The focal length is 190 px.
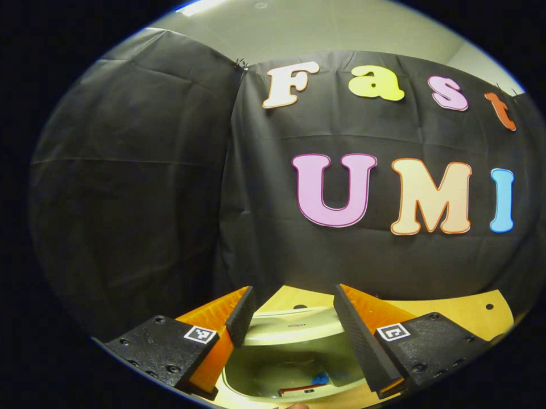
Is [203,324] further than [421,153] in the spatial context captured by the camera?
No

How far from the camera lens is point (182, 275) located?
598mm

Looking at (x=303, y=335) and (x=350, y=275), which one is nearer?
(x=303, y=335)

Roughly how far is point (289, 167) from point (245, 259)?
1.751ft

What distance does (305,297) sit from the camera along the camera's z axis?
0.654 metres

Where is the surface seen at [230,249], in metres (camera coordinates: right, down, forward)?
(-0.216, 0.248, 0.851)

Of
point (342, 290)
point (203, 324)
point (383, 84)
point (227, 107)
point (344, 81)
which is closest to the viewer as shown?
point (203, 324)

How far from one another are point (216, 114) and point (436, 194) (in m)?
0.939

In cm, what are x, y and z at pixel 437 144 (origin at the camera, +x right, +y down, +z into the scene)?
(57.4, -25.3, 40.2)

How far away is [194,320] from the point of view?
8.2cm

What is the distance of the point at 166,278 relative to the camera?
528mm

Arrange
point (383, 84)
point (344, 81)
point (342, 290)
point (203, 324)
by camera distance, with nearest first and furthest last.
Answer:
point (203, 324) → point (342, 290) → point (383, 84) → point (344, 81)

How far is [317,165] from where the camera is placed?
62.3cm

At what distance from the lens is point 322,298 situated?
64.0 cm

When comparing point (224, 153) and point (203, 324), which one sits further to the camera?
point (224, 153)

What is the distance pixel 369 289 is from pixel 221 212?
0.759 metres

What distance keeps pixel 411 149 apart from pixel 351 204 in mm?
325

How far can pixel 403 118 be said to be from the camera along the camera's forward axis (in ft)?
1.505

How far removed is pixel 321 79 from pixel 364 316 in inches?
34.46

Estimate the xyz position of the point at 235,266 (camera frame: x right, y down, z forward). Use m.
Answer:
(-0.203, 0.363, 0.869)

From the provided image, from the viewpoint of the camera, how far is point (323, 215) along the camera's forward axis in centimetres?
63.6

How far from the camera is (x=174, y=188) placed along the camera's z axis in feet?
1.843

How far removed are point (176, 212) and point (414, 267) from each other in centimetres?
91.0
